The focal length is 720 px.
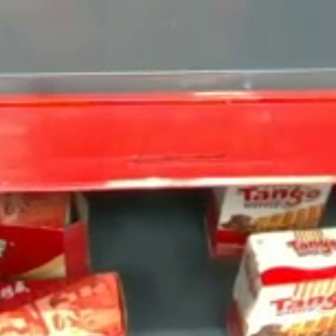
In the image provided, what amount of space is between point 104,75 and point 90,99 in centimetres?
1.1

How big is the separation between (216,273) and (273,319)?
0.108 metres

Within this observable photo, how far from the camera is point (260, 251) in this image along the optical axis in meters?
0.554

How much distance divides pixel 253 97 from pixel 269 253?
0.286 m

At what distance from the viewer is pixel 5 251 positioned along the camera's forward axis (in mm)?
590

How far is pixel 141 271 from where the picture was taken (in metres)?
0.674

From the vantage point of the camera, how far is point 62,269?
614mm

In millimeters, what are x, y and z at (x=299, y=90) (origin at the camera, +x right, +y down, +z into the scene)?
(53, -32, 291)

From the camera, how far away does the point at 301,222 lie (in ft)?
2.147

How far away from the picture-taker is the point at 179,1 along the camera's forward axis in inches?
12.14

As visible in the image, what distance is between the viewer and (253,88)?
28.8 cm

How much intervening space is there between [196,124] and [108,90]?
1.48 inches

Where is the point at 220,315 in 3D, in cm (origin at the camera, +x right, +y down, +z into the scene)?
(4.7, 12.9, 65.9)

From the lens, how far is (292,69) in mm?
289
